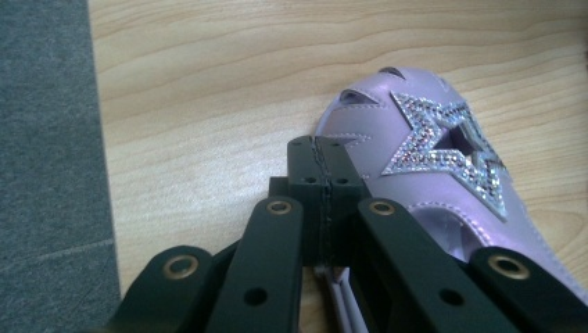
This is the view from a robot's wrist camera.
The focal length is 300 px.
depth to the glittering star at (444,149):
3.6 in.
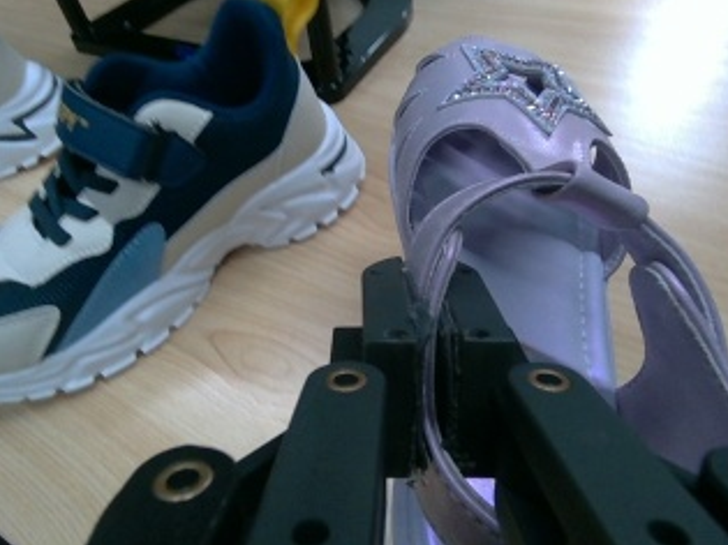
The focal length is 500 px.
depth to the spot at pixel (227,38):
9.2 in.
